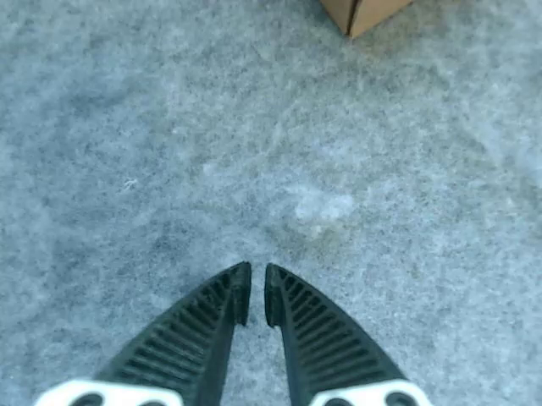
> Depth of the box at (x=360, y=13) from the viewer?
13.6 centimeters
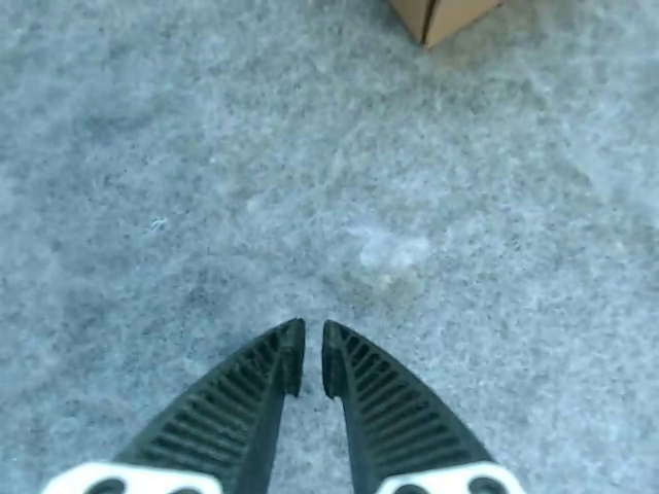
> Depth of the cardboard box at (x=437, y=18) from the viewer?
13.7 centimeters
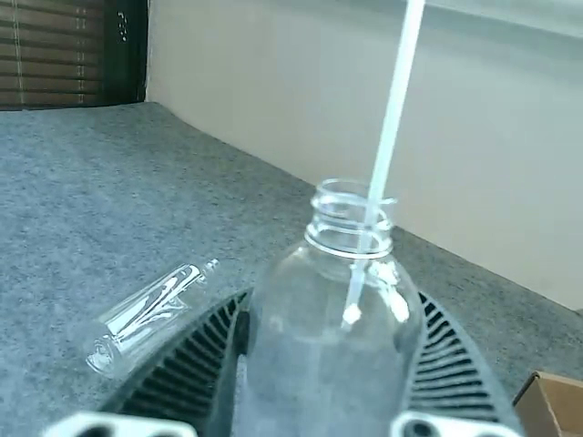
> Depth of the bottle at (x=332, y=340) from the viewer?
10.6 centimeters
